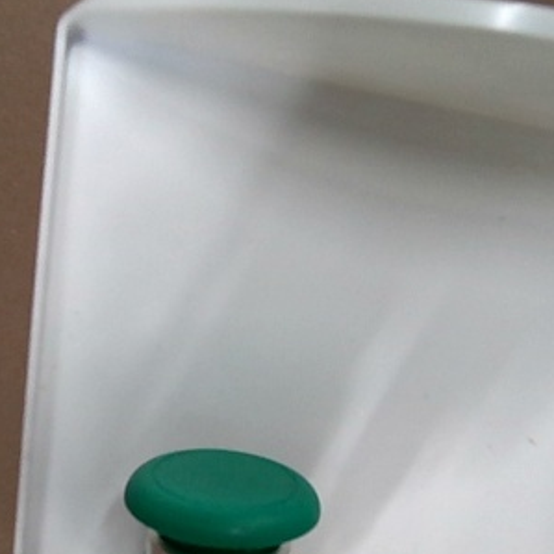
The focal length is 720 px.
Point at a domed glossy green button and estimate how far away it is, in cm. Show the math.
Location: (214, 499)
Endpoints: (126, 499), (317, 499)
Size in pixels = 317 - 126 = 191 px
Actual size ≈ 3.6 cm
Distance from the camera = focal length × actual size / size in pixels = 720 × 3.6 / 191 = 13.6 cm
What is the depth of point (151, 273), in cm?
15.6
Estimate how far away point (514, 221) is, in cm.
17.6
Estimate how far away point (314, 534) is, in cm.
18.7
